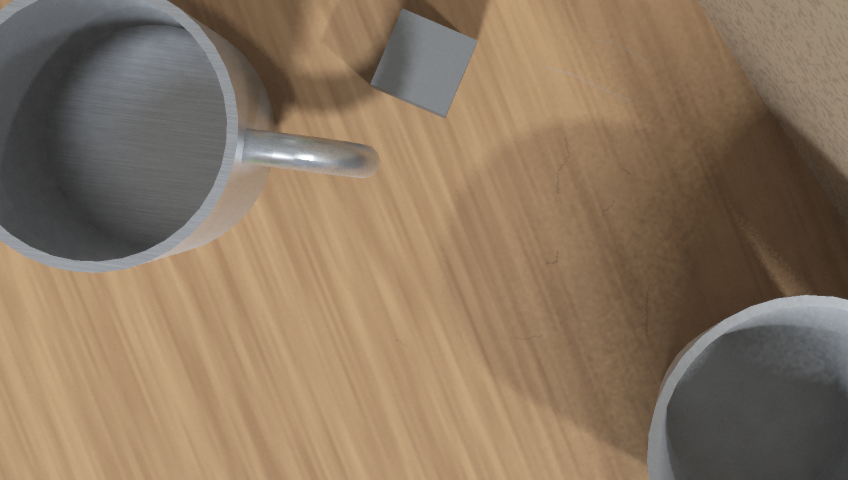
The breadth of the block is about 1 inch.
